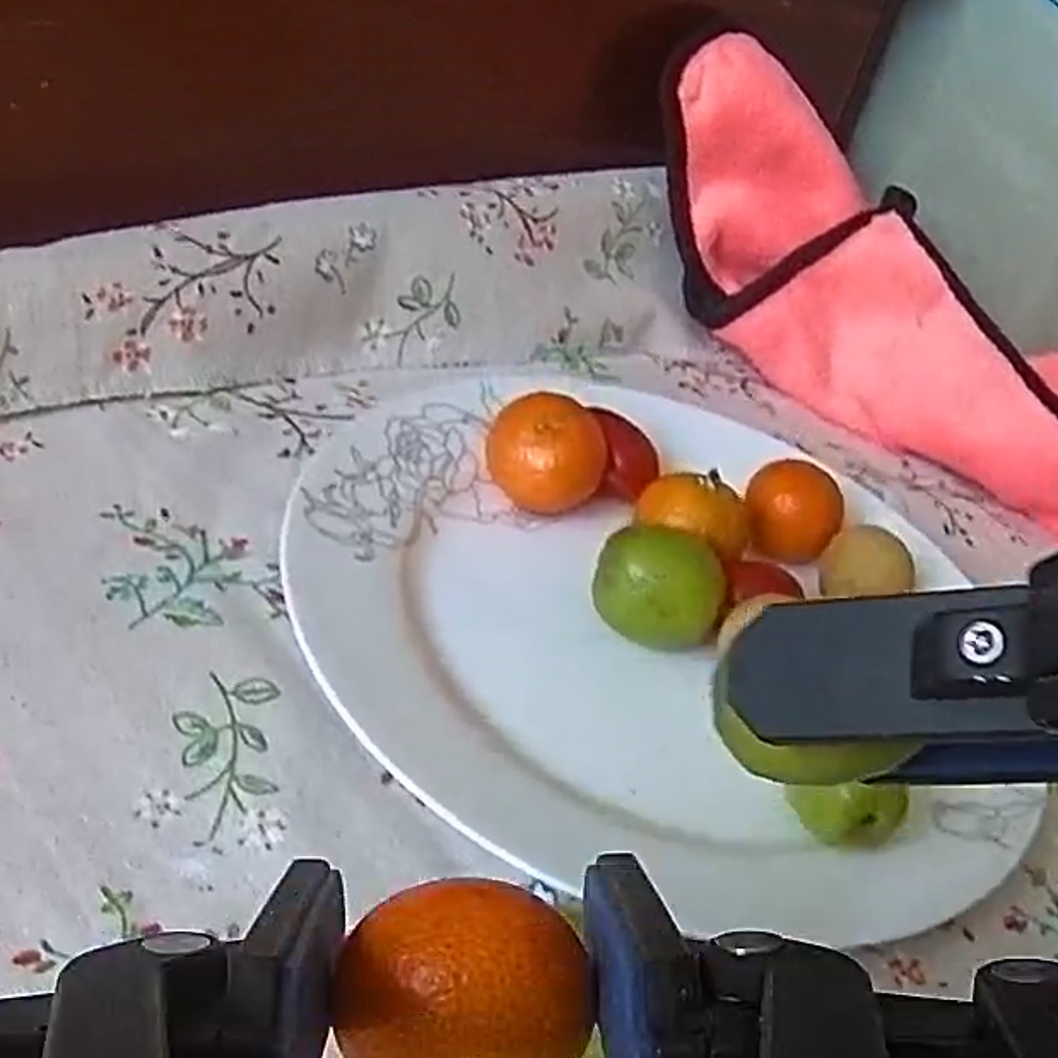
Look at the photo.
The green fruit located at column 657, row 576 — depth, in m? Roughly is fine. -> 0.30 m
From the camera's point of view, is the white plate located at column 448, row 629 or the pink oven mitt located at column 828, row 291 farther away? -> the pink oven mitt
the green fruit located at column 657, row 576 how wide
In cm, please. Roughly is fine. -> 3 cm
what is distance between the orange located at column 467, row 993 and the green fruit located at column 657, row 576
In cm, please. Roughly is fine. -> 19 cm
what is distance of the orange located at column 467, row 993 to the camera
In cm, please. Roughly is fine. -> 13 cm
